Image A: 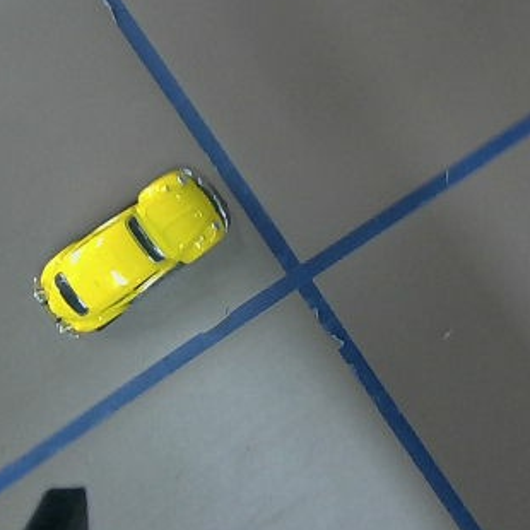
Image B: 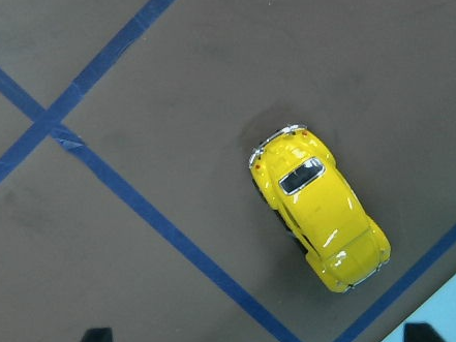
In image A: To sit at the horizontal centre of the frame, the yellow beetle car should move right.
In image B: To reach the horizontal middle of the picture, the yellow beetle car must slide left.
